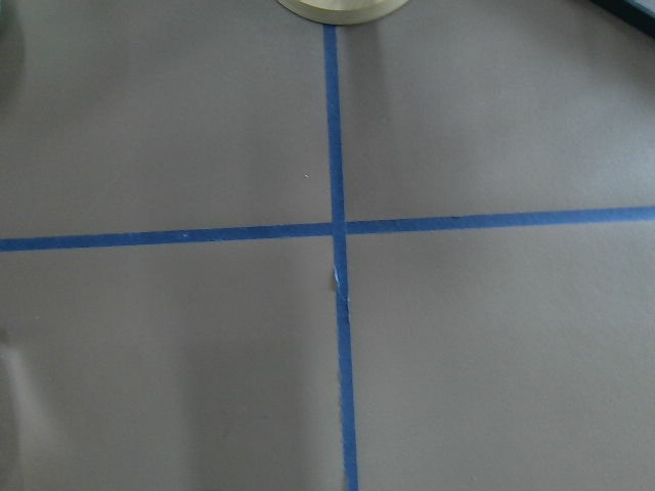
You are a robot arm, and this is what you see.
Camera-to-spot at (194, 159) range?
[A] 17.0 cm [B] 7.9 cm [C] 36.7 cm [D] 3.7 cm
[C] 36.7 cm
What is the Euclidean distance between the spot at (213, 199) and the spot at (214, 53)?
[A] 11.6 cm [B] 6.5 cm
[A] 11.6 cm
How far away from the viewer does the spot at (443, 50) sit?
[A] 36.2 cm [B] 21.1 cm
[A] 36.2 cm
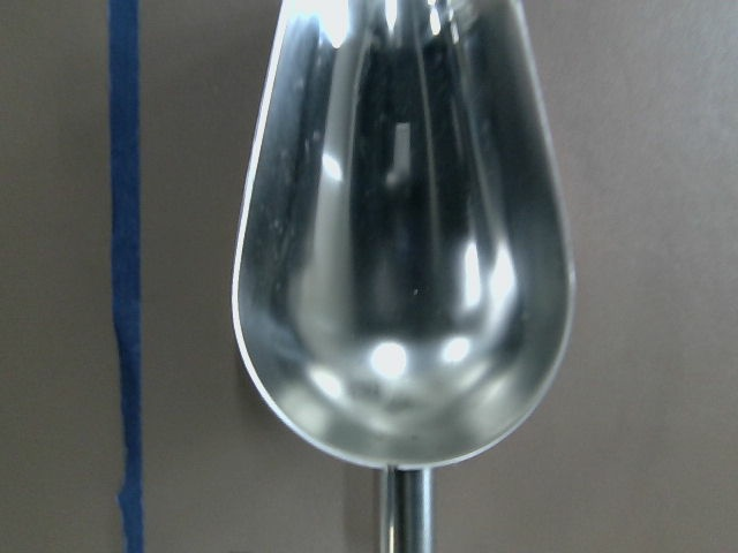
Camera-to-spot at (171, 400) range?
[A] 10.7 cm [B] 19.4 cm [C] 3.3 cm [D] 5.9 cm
[B] 19.4 cm
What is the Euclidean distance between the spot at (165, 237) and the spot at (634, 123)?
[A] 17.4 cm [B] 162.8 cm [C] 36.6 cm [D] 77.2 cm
[A] 17.4 cm
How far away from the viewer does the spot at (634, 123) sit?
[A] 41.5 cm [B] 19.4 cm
[B] 19.4 cm
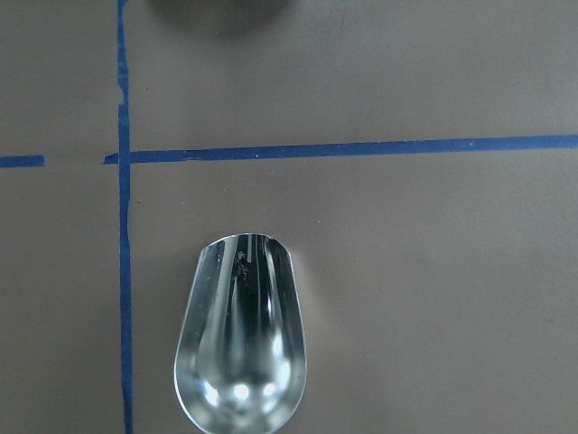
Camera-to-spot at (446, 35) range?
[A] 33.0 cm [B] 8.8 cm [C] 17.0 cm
[A] 33.0 cm
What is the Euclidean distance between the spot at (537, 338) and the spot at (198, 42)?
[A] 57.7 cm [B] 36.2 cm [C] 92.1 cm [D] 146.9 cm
[B] 36.2 cm
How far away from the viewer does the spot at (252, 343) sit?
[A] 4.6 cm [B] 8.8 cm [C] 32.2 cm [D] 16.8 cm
[C] 32.2 cm
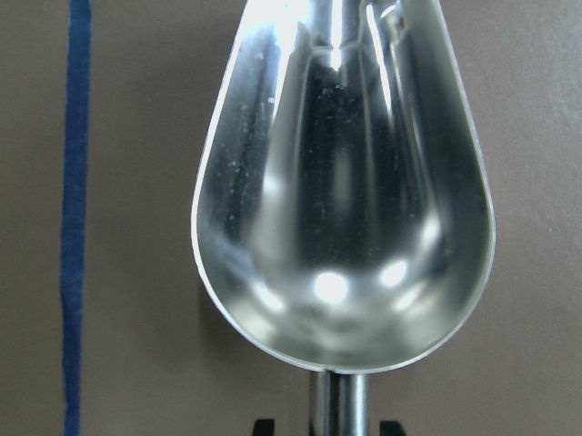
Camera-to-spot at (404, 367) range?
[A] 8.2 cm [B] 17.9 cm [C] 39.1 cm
[B] 17.9 cm
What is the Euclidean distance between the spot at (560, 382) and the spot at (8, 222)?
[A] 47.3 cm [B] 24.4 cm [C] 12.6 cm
[B] 24.4 cm
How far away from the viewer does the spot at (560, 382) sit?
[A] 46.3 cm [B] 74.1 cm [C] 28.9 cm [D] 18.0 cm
[D] 18.0 cm
